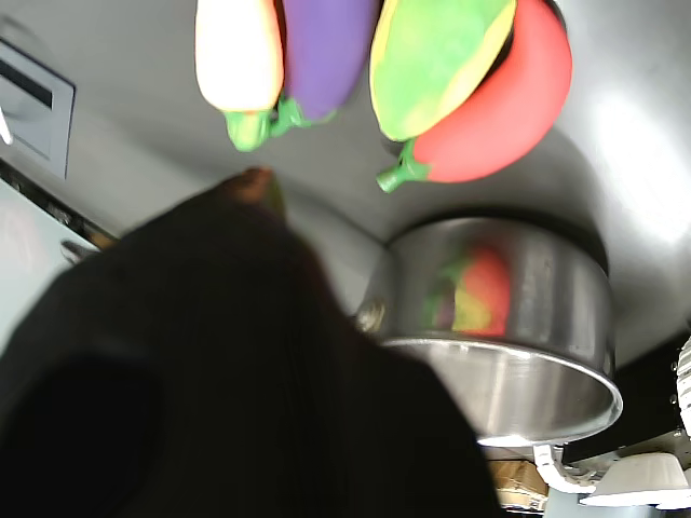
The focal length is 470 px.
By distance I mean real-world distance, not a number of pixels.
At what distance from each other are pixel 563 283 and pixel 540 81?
0.389ft

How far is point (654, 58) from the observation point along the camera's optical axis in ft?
0.532

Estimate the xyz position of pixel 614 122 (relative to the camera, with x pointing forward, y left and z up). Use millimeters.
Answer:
(204, -152, 76)

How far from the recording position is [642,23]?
150 millimetres

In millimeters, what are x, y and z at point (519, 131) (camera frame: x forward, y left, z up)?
(200, -88, 62)

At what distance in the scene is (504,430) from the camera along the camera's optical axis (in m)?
0.370

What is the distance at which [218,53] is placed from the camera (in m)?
0.196

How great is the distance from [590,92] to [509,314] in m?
0.127

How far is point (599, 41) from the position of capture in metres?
0.172

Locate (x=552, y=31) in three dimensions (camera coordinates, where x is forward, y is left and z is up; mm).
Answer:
(164, -95, 101)

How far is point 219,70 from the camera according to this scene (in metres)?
0.202

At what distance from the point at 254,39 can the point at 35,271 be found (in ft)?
1.359

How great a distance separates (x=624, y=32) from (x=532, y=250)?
5.50 inches

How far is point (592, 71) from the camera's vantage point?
0.615 ft

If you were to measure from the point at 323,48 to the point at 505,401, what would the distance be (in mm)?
332

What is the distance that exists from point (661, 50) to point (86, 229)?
559mm

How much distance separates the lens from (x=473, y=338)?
0.224 m

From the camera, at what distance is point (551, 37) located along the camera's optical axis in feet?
0.542
